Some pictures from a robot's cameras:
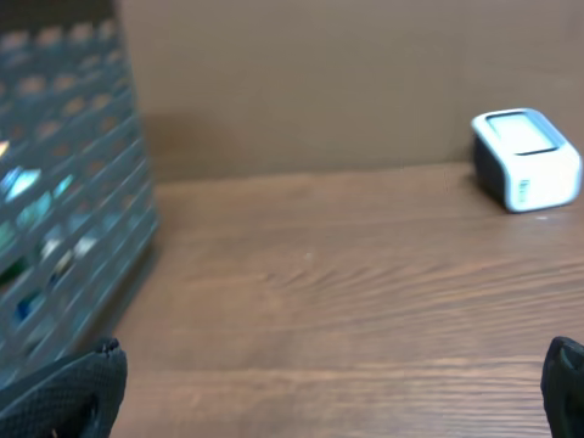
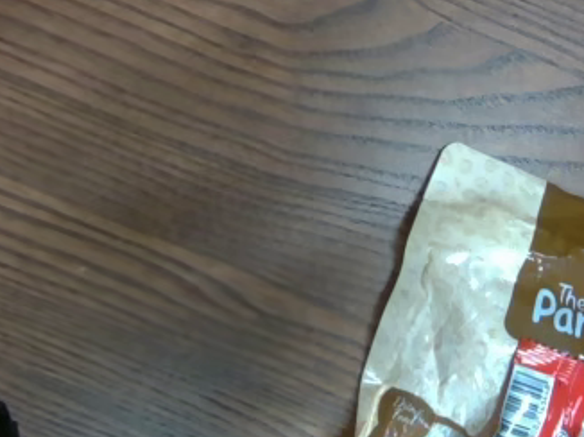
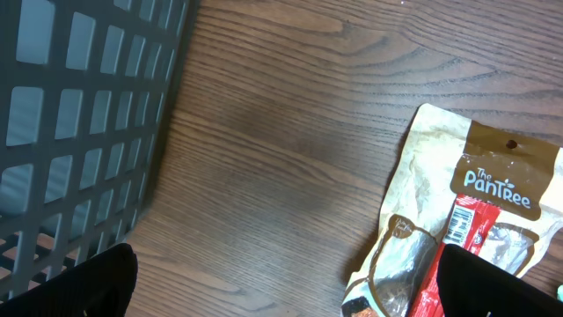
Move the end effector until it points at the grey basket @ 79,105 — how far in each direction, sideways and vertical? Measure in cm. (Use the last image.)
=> 10.2 centimeters to the left; 3.4 centimeters up
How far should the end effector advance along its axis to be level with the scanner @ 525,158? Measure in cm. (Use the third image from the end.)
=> 35.9 centimeters
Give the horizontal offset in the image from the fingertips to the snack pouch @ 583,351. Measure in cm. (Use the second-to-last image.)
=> 9.9 centimeters to the right
